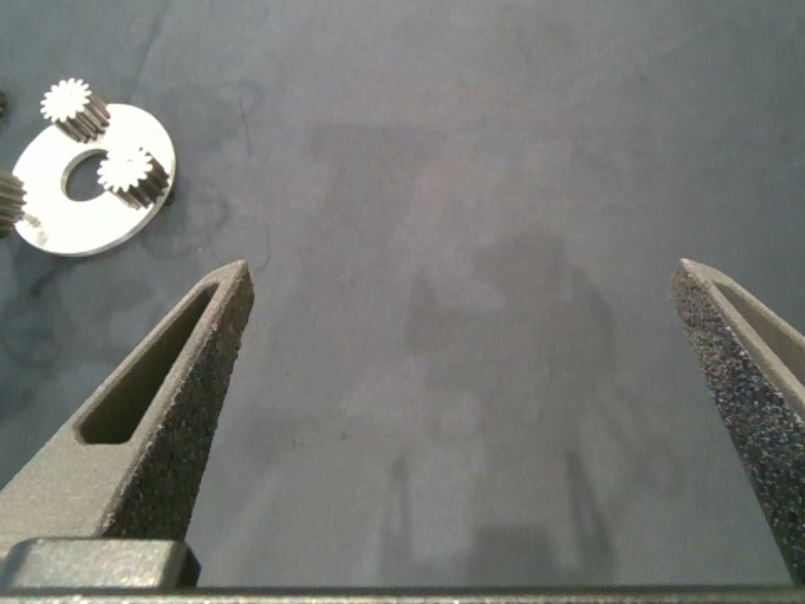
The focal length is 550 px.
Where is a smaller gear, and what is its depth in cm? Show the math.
Position in the image: (74, 106)
Edges: (61, 130), (92, 91)
Apparent size = √((92 − 61)² + (130 − 91)²) = 50 px
Real size ≈ 3.8 cm
Depth = focal length × real size / apparent size = 550 × 3.8 / 50 = 41.8 cm
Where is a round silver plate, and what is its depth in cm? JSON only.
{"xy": [71, 227], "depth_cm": 39.9}
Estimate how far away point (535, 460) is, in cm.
31.0
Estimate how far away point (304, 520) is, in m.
0.32
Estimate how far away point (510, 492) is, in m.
0.31
